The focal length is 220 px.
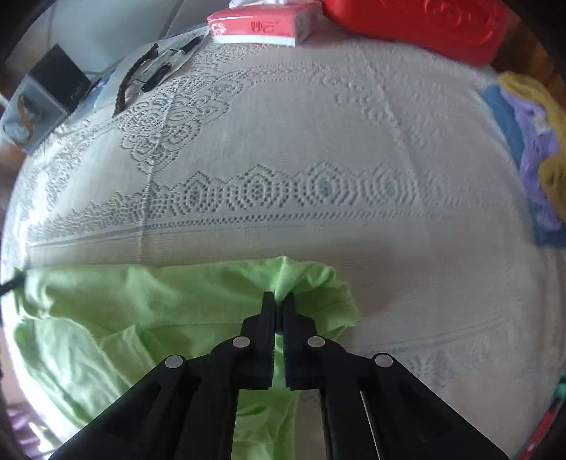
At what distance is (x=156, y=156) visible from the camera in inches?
6.54

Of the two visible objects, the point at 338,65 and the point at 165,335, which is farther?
the point at 338,65

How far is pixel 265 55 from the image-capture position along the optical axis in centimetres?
18.2

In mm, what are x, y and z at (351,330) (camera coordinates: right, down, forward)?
(46, 56, 124)

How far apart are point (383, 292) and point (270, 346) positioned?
0.088 meters

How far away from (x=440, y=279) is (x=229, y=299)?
144mm

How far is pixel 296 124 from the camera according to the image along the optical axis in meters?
0.156

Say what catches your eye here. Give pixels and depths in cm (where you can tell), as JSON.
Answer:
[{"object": "shirt", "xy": [141, 308], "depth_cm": 12.6}, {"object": "red tissue pack", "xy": [258, 26]}]

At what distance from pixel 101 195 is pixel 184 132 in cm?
11.2

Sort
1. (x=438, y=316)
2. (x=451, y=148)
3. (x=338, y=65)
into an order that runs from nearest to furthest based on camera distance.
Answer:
(x=438, y=316), (x=451, y=148), (x=338, y=65)

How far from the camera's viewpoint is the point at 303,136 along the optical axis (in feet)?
0.503

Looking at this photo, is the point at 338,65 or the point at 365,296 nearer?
the point at 365,296

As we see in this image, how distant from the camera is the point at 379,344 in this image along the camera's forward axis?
0.119 meters

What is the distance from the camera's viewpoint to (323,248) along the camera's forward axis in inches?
5.34

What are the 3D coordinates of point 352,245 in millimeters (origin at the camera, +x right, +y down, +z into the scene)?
(47, 2, 134)

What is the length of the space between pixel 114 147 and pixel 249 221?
0.648 ft

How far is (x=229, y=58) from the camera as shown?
187mm

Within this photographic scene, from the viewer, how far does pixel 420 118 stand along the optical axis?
14.8 cm
